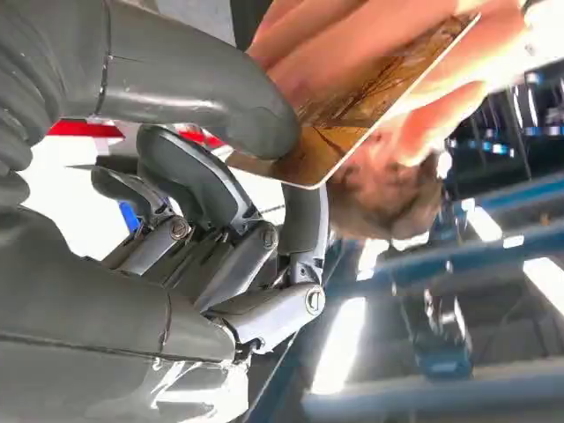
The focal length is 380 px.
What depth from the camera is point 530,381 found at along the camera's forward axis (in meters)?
1.900

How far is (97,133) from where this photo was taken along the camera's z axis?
1223mm

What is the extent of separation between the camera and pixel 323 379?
8.368 feet

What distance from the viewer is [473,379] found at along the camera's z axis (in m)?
1.992

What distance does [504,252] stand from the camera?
3123 millimetres

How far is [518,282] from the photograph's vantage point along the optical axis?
120.26 inches

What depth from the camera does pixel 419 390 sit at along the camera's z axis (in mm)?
2076

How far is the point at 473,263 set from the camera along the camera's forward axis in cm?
318.9

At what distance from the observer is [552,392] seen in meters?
1.884
